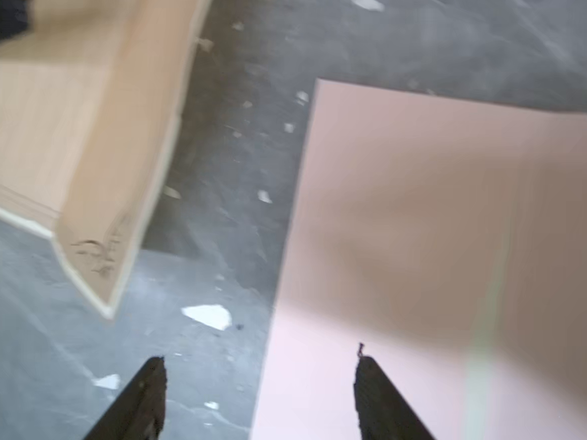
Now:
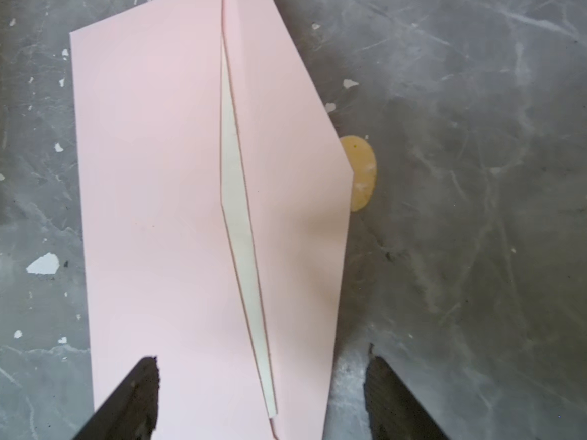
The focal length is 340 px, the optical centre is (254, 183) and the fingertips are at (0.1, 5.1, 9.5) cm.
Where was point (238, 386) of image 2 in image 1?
out of view
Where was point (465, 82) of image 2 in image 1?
out of view
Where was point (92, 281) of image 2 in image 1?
[273, 359]
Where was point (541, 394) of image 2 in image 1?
out of view
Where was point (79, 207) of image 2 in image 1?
[276, 274]
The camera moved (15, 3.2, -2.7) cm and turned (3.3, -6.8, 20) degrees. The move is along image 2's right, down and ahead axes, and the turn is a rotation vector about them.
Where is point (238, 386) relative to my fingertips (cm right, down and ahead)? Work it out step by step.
Same point in image 1: out of view, so can't triangulate
Depth ~ 16.1 cm
Right of the camera ~ -0.8 cm
Down from the camera ~ 9.0 cm
From the fingertips = (right, down, depth) - fingertips = (-0.8, 9.0, 16.1) - (0.1, 5.1, 9.5) = (-0.9, 3.9, 6.6) cm
Between the fingers? no
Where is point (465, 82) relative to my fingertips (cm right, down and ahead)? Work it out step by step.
Same point in image 1: out of view, so can't triangulate
Depth ~ 14.1 cm
Right of the camera ~ 8.8 cm
Down from the camera ~ -3.9 cm
From the fingertips = (right, down, depth) - fingertips = (8.8, -3.9, 14.1) - (0.1, 5.1, 9.5) = (8.7, -9.0, 4.6) cm
Between the fingers? no
